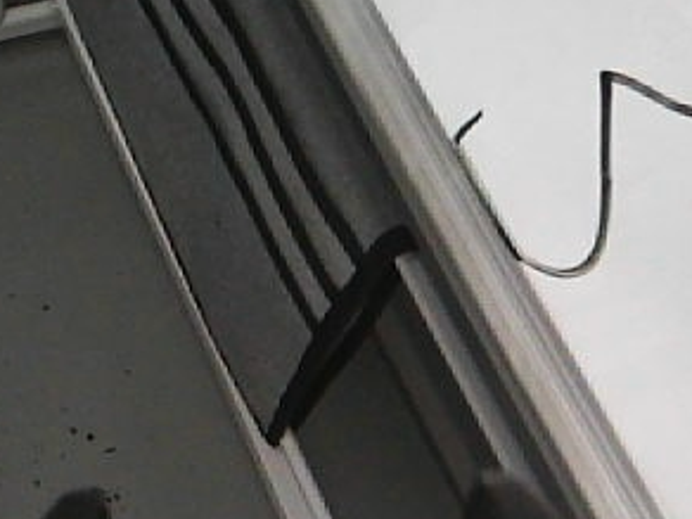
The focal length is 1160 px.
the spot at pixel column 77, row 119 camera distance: 126.4 centimetres
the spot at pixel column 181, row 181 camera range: 69.3 centimetres
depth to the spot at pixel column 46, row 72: 128.4 centimetres
